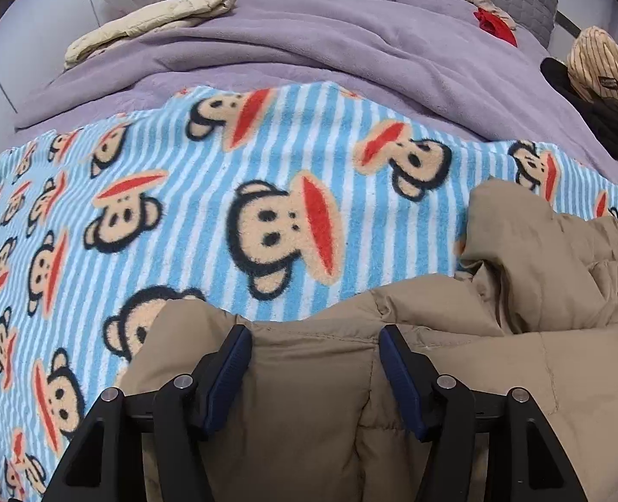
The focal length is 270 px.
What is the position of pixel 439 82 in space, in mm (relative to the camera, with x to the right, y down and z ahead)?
(138, -182, 218)

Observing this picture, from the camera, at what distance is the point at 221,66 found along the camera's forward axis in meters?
0.268

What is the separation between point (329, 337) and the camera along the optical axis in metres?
0.121

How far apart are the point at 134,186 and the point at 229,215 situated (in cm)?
9.4

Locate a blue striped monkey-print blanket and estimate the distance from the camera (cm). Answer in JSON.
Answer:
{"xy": [225, 173], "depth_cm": 17.6}

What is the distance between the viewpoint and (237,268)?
0.152 metres

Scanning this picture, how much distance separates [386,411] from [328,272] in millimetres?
82

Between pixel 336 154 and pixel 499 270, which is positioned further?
pixel 336 154

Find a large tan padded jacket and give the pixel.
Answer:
(504, 375)

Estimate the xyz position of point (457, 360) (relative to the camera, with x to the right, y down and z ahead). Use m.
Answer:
(0.069, 0.050, 0.102)

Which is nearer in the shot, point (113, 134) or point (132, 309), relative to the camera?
point (132, 309)

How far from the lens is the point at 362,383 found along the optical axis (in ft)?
0.352

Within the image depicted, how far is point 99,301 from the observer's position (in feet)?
0.454

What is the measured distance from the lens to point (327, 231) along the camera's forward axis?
16.0cm

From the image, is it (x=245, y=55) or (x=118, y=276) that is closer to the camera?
(x=118, y=276)

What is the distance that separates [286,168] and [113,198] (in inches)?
5.67

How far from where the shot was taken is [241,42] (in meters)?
0.259

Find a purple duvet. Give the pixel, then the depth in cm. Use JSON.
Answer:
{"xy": [332, 40], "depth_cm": 24.4}

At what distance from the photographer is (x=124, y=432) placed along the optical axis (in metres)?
0.049

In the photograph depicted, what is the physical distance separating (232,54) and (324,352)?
0.347m

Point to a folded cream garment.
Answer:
[148, 23]
